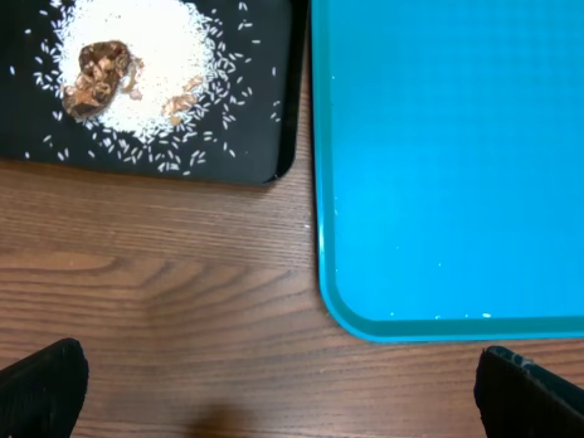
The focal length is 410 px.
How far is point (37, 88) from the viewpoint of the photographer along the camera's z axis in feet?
1.03

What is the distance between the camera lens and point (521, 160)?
1.145 feet

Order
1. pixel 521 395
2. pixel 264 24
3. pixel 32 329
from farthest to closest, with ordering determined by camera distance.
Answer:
pixel 264 24, pixel 32 329, pixel 521 395

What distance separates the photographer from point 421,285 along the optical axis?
0.33 meters

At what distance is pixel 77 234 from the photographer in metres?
0.31

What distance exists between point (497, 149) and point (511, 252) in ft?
0.29

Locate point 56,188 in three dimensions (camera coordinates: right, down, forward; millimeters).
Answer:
(-183, -24, 312)

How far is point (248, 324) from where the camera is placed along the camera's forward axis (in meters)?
0.32

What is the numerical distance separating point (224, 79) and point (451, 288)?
249 mm

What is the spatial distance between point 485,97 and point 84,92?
0.33 meters

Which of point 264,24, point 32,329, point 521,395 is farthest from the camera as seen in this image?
point 264,24

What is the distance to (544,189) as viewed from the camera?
34.8 centimetres

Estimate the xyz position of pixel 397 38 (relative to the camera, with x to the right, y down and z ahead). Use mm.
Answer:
(90, -154, 349)

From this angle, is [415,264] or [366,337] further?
[415,264]

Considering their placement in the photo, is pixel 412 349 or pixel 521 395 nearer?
pixel 521 395

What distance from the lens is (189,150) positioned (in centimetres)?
32.2

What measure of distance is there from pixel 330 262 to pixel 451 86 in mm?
184

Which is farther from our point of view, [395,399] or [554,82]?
[554,82]

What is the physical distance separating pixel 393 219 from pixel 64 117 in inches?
10.74

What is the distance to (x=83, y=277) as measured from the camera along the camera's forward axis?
30.8 cm

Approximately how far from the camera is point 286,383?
314mm

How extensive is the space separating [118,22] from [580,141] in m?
0.40

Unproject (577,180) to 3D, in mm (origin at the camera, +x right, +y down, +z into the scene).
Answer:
(244, -33, 352)
